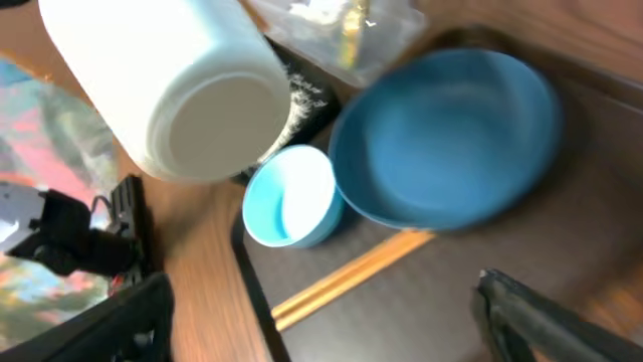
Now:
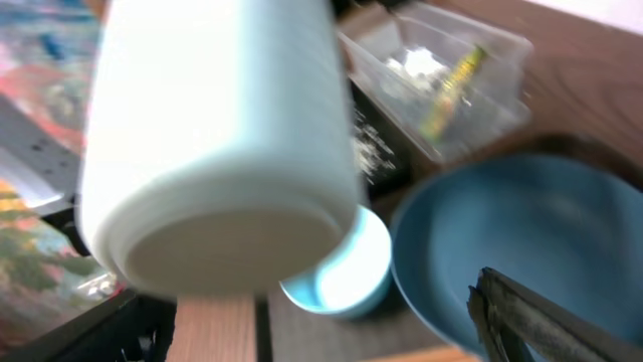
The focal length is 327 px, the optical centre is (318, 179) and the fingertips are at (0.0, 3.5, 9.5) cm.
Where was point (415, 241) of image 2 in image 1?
[354, 158]
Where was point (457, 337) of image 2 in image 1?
[407, 220]
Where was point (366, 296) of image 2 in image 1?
[324, 216]
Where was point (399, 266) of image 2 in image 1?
[343, 183]
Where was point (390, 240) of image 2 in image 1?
[331, 164]
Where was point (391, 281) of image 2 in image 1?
[341, 200]
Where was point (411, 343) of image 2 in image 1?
[372, 242]
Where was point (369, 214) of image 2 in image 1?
[307, 149]
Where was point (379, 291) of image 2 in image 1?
[334, 209]
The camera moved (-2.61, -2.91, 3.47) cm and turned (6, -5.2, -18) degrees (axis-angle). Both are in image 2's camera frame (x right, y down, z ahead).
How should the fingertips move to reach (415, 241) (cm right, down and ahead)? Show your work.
Match in image 1: (354, 158)
Lens distortion: small
With the camera's turn undone = (354, 158) rotated by (-6, 5.2, 18) degrees = (383, 209)
Parallax in x = 383 − 415 = -32 px
Pixels from centre = 383 − 318 = 65 px
Depth = (focal length × move right − pixels from centre × move ahead) / parallax = (327 × (-2.61) − 65 × 3.47) / (-32) = (-853.47 − 225.55) / (-32) = -1079.02 / (-32) = 33.7 cm
Right of the camera = (x − centre x) × depth / focal length = (415 − 318) × 33.7 / 327 = 10.0 cm
Down from the camera = (y − centre y) × depth / focal length = (241 − 179) × 33.7 / 327 = 6.4 cm
Offset = (right, down, depth) − fingertips = (10.0, 6.4, 33.7) − (0.0, 3.5, 9.5) = (10.0, 2.9, 24.2) cm
Between the fingers? no
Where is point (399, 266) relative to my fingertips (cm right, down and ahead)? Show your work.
Match in image 1: (343, 183)
Lens distortion: small
With the camera's turn undone = (343, 183) rotated by (-6, 5.2, 18) degrees = (365, 229)
Parallax in y = 229 − 266 = -37 px
Pixels from centre = 229 − 179 = 50 px
Depth = (focal length × move down − pixels from centre × move ahead) / parallax = (327 × (-2.91) − 50 × 3.47) / (-37) = (-951.57 − 173.5) / (-37) = -1125.07 / (-37) = 30.4 cm
Right of the camera = (x − centre x) × depth / focal length = (399 − 318) × 30.4 / 327 = 7.5 cm
Down from the camera = (y − centre y) × depth / focal length = (266 − 179) × 30.4 / 327 = 8.1 cm
Offset = (right, down, depth) − fingertips = (7.5, 8.1, 30.4) − (0.0, 3.5, 9.5) = (7.5, 4.6, 20.9) cm
Between the fingers? no
